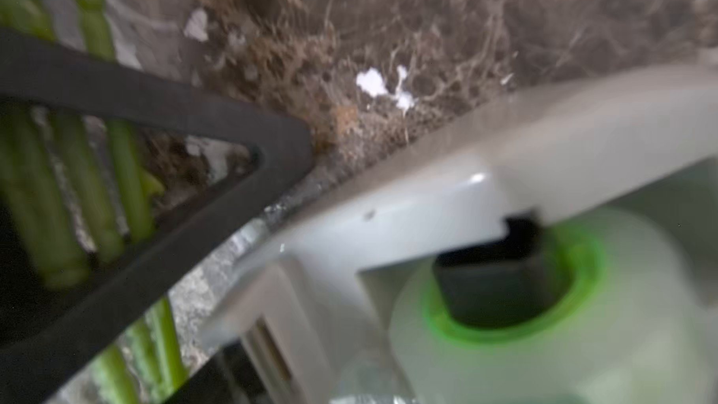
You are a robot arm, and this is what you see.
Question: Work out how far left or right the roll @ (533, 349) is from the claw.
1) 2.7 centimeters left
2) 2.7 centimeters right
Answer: 2

